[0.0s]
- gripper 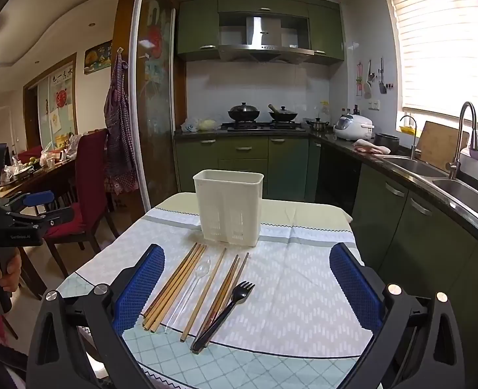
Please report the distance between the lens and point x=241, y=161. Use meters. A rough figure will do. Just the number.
1.9
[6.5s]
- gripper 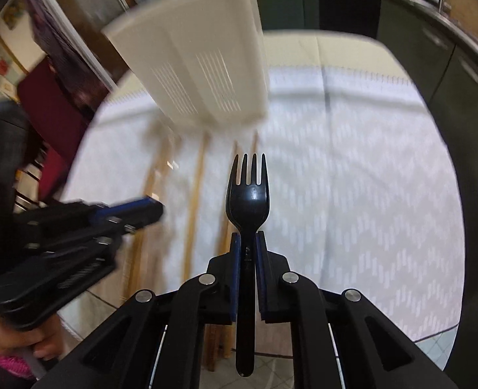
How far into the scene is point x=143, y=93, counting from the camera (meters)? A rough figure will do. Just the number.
0.3
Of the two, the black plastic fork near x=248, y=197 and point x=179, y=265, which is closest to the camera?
black plastic fork near x=248, y=197
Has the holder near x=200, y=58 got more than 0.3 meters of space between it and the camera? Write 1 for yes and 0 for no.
0
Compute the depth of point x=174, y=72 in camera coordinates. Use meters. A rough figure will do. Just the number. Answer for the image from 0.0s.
1.6
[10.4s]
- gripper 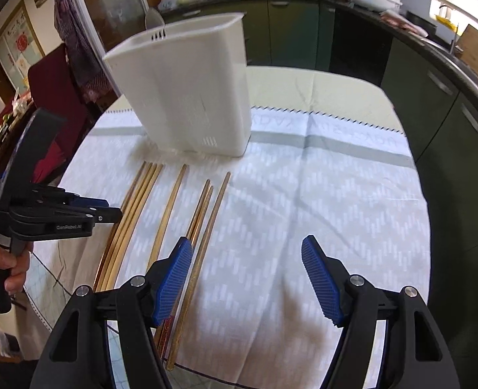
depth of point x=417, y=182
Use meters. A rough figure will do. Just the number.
0.2
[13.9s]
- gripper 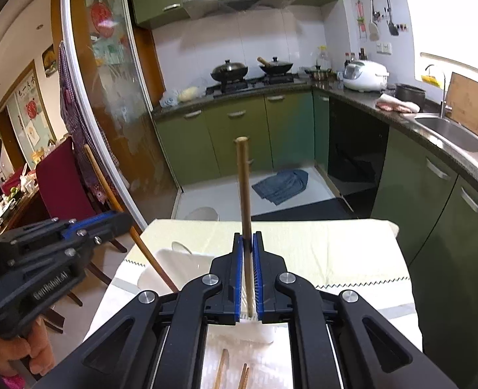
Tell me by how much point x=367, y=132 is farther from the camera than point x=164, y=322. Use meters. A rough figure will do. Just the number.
0.8
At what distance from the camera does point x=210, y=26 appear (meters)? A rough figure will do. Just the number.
1.4
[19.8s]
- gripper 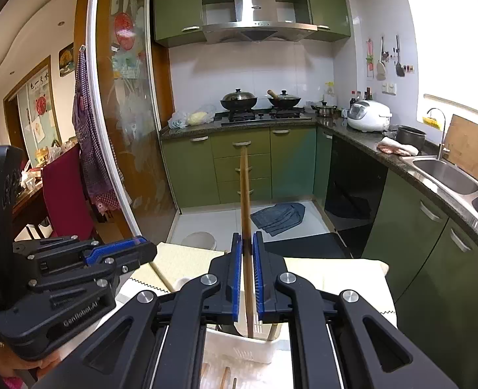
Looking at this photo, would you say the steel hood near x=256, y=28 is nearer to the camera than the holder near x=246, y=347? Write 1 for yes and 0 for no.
0
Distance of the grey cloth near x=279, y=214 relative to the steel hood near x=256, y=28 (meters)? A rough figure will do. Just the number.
1.6
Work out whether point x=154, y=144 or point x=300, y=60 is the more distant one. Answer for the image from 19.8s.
point x=300, y=60
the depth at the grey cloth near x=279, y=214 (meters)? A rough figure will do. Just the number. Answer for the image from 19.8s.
1.8
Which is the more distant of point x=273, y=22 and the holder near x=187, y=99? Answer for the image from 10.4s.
point x=273, y=22
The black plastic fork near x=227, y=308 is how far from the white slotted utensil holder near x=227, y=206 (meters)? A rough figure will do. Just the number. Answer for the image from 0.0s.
0.2
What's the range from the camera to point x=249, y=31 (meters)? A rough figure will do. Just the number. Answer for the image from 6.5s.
0.1
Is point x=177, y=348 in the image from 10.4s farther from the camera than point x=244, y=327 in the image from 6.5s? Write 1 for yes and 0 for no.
1
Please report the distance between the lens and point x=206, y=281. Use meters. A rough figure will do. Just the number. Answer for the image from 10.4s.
0.2
